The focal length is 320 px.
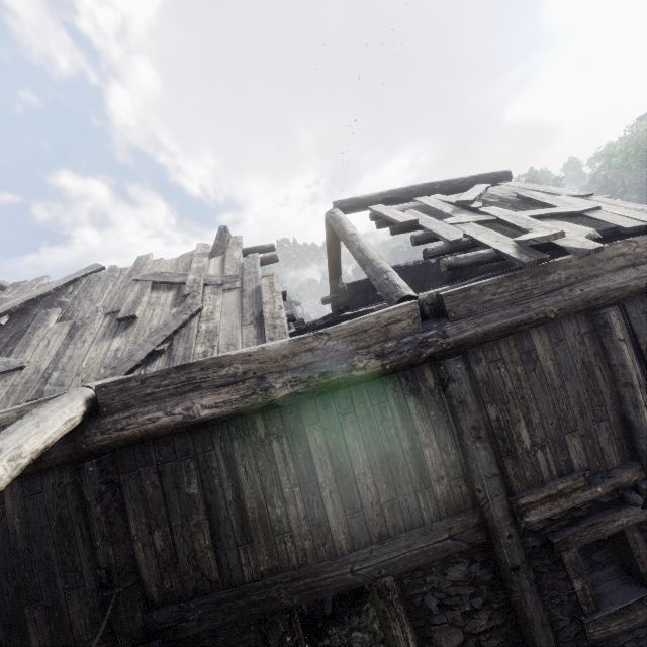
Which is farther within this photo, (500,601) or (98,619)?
(500,601)

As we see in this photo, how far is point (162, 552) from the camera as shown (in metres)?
4.04

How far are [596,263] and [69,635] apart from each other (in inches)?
332

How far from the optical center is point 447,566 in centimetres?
427

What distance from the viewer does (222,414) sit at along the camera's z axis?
163 inches

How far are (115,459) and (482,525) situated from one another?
15.7 feet

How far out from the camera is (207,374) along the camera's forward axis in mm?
4227

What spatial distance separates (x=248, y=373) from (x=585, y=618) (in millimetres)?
5553

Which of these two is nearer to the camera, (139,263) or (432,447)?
(432,447)

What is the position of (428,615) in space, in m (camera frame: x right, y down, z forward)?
(1.36, 3.80, 4.22)

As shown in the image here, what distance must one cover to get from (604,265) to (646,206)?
2220mm

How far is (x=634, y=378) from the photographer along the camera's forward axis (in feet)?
14.6

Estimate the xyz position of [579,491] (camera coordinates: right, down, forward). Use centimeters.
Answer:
(352, 231, 444)

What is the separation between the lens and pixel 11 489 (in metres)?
3.96

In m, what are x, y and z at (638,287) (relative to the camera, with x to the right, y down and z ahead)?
(4.46, -0.51, 4.58)

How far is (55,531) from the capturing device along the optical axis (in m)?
3.96

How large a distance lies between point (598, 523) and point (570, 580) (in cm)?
86

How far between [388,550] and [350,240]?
222 inches

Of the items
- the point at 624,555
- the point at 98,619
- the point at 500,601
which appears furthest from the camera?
the point at 624,555

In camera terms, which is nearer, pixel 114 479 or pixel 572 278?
pixel 114 479

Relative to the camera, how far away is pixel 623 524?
14.4ft

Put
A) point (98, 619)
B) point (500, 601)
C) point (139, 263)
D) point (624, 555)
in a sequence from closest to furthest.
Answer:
point (98, 619) → point (500, 601) → point (624, 555) → point (139, 263)

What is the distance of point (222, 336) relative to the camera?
5.63m
